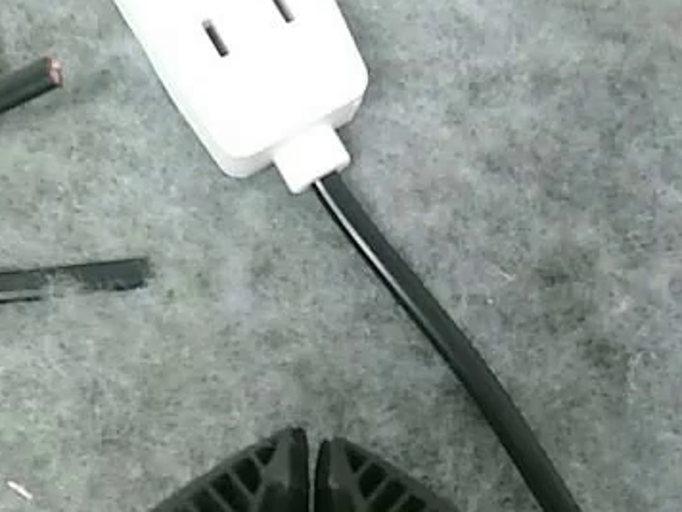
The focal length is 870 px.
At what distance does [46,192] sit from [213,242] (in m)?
0.03

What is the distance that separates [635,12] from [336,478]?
0.355 feet

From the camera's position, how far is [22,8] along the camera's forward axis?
15.9 centimetres

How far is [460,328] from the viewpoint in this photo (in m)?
0.15

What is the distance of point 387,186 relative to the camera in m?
0.16

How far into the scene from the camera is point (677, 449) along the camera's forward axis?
0.15m

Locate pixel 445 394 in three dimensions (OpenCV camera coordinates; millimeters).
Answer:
(18, 24, 147)

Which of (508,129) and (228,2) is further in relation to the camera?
(508,129)

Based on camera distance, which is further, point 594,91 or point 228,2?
point 594,91

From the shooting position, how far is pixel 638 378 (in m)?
0.15

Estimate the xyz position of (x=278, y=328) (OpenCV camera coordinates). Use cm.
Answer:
(-1.1, 1.2, 14.8)

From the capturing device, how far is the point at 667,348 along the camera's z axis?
15.2cm

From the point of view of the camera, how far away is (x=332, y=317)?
14.9cm

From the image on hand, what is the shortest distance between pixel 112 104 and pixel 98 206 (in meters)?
0.02

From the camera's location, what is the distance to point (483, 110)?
161mm

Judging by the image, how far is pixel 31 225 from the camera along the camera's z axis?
0.15m

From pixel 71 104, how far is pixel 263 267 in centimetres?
4.4

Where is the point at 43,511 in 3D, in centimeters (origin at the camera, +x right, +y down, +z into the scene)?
(-4.8, 4.1, 13.8)

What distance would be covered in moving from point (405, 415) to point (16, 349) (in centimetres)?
6.6

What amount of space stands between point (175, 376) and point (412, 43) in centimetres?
7.4
